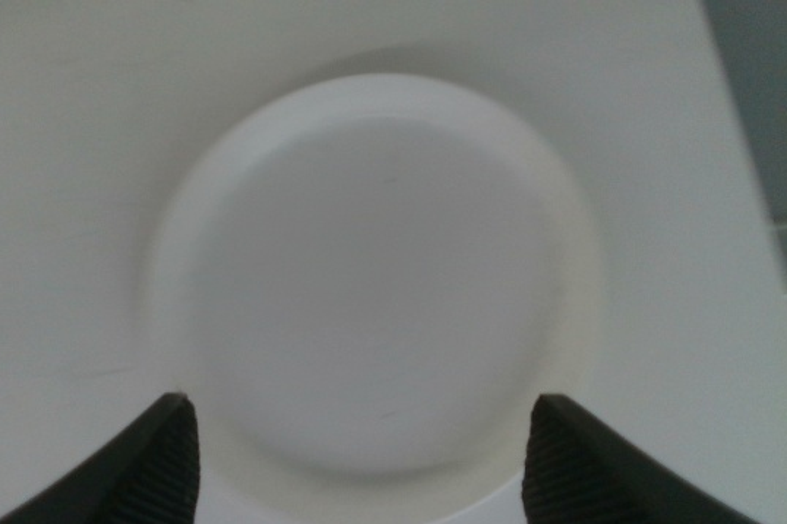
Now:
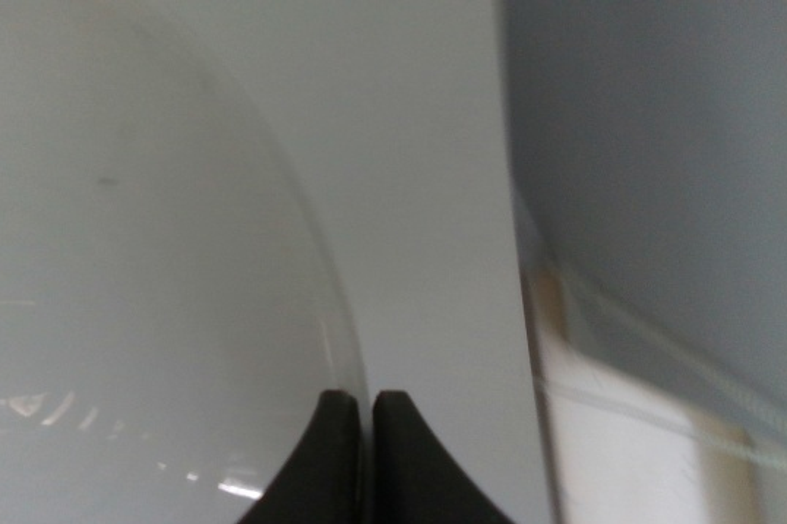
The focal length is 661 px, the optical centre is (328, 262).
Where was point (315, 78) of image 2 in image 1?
out of view
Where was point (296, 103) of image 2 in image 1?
out of view
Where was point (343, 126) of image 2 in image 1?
out of view
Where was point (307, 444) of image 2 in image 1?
on the gripper
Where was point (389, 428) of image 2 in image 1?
on the gripper
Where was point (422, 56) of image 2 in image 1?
out of view
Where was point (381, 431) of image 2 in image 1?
on the gripper
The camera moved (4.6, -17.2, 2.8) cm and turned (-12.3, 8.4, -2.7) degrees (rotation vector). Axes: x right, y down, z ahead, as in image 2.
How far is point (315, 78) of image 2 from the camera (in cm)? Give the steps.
Match in image 1: out of view, so can't triangulate
Estimated depth ≈ 25.7 cm
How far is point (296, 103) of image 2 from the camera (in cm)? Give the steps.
Match in image 1: out of view, so can't triangulate
Estimated depth ≈ 25.8 cm
